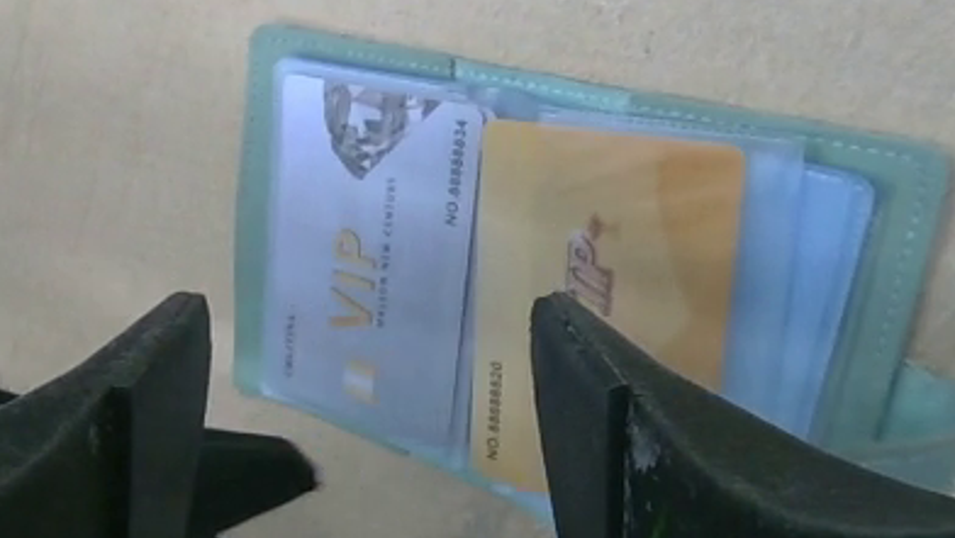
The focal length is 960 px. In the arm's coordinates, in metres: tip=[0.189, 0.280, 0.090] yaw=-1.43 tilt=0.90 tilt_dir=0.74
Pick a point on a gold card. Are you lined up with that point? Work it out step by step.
Gold card: pixel (607, 217)
Going straight down, the gripper lands at: (573, 231)
Gap right in the picture ≈ 0.008 m
Gap up in the picture ≈ 0.004 m
Picture right, in the arm's axes = (cos(yaw), sin(yaw)) = (cos(-1.43), sin(-1.43)) = (0.140, -0.990)
Picture up, in the arm's axes = (-sin(yaw), cos(yaw)) = (0.990, 0.140)
Move = gap right × picture right + gap up × picture up = 0.008 × (0.140, -0.990) + 0.004 × (0.990, 0.140) = (0.005, -0.007) m
Goal = tip + move = (0.189, 0.280) + (0.005, -0.007) = (0.194, 0.273) m
Length of the move = √(0.005² + (-0.007)²) = 0.009 m
Lined up (within 0.02 m)? 0.009 < 0.02, so yes
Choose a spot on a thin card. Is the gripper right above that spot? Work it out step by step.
Thin card: pixel (378, 161)
Going straight down, the gripper lands at: (573, 231)
Gap right in the picture ≈ -0.049 m
Gap up in the picture ≈ 0.013 m
Picture right, in the arm's axes = (cos(yaw), sin(yaw)) = (cos(-1.43), sin(-1.43)) = (0.140, -0.990)
Picture up, in the arm's axes = (-sin(yaw), cos(yaw)) = (0.990, 0.140)
Move = gap right × picture right + gap up × picture up = -0.049 × (0.140, -0.990) + 0.013 × (0.990, 0.140) = (0.006, 0.050) m
Goal = tip + move = (0.189, 0.280) + (0.006, 0.050) = (0.195, 0.330) m
Length of the move = √(0.006² + 0.050²) = 0.050 m
Lined up (within 0.02 m)? 0.050 ≥ 0.02, so no
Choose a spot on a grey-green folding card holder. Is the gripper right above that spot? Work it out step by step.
Grey-green folding card holder: pixel (900, 419)
Going straight down, the gripper lands at: (573, 231)
Gap right in the picture ≈ 0.067 m
Gap up in the picture ≈ -0.030 m
Picture right, in the arm's axes = (cos(yaw), sin(yaw)) = (cos(-1.43), sin(-1.43)) = (0.140, -0.990)
Picture up, in the arm's axes = (-sin(yaw), cos(yaw)) = (0.990, 0.140)
Move = gap right × picture right + gap up × picture up = 0.067 × (0.140, -0.990) + (-0.030) × (0.990, 0.140) = (-0.020, -0.071) m
Goal = tip + move = (0.189, 0.280) + (-0.020, -0.071) = (0.169, 0.209) m
Length of the move = √((-0.020)² + (-0.071)²) = 0.074 m
Lined up (within 0.02 m)? 0.074 ≥ 0.02, so no
